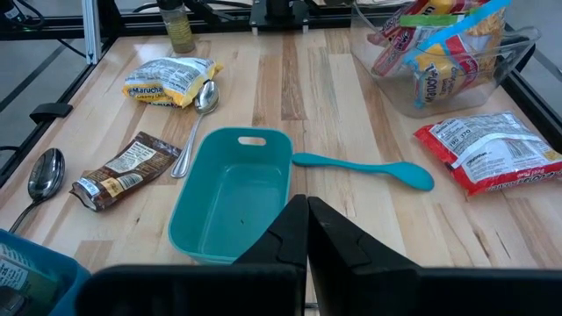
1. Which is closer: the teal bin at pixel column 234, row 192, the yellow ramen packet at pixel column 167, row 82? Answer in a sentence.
In the comparison between the teal bin at pixel column 234, row 192 and the yellow ramen packet at pixel column 167, row 82, the closer to the camera is the teal bin.
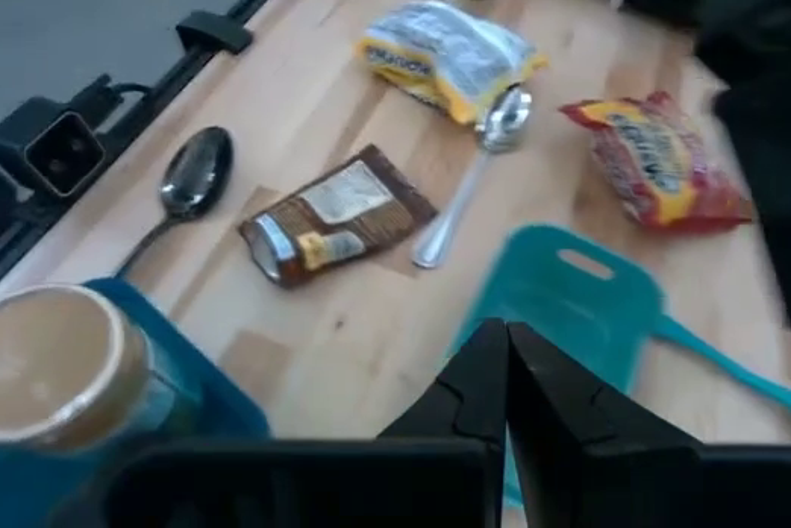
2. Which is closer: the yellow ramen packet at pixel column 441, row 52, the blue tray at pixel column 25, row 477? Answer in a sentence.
In the comparison between the yellow ramen packet at pixel column 441, row 52 and the blue tray at pixel column 25, row 477, the closer to the camera is the blue tray.
